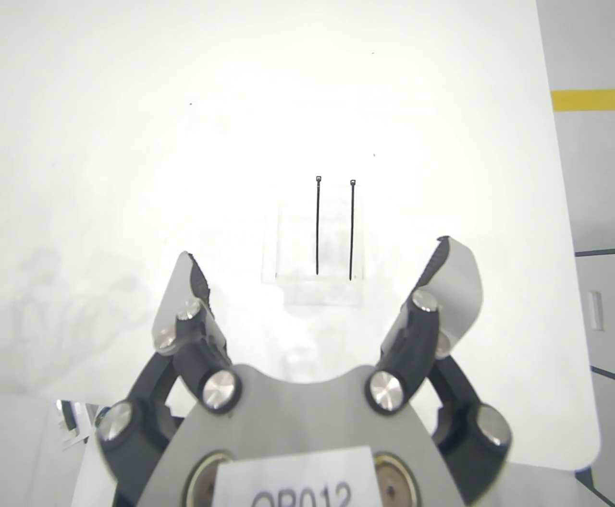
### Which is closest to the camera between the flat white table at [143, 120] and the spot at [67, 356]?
The spot at [67, 356] sits closer.

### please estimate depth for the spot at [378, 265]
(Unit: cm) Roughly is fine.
Maybe 22 centimeters.

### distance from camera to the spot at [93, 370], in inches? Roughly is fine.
About 9 inches from the camera.

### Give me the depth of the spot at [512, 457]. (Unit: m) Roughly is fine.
0.19 meters, roughly.

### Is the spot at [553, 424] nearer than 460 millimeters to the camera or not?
Yes.

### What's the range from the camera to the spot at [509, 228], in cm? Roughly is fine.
About 22 centimeters.

